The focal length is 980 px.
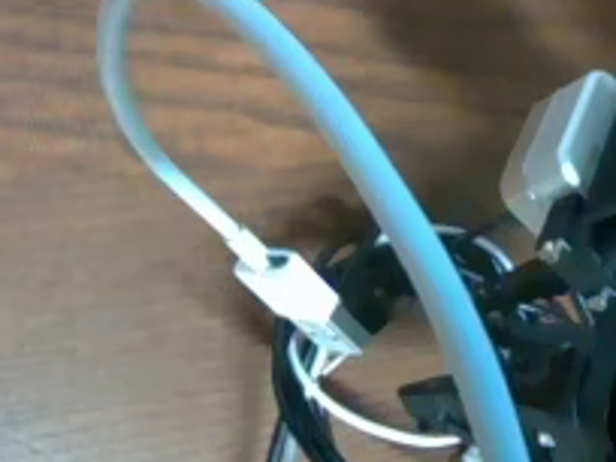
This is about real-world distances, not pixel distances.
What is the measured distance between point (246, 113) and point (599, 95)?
0.514 ft

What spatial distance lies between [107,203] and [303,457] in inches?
4.46

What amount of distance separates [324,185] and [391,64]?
2.19 inches

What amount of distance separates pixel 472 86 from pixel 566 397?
0.18 meters

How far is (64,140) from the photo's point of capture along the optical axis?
343mm

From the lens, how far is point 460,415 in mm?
315

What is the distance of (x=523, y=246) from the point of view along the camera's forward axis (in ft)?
1.34

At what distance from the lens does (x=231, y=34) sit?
1.195 feet

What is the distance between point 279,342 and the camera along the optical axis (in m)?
0.35

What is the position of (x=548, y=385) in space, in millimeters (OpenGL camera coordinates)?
(66, -43, -265)

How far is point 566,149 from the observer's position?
0.23 meters

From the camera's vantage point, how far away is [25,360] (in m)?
0.34

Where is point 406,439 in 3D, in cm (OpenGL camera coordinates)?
(3.8, -8.0, -37.2)

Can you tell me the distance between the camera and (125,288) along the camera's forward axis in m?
0.35

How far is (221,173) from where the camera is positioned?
36.2 centimetres

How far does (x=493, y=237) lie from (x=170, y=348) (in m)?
0.14

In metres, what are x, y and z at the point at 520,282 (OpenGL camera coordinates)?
(0.069, -0.016, -0.311)
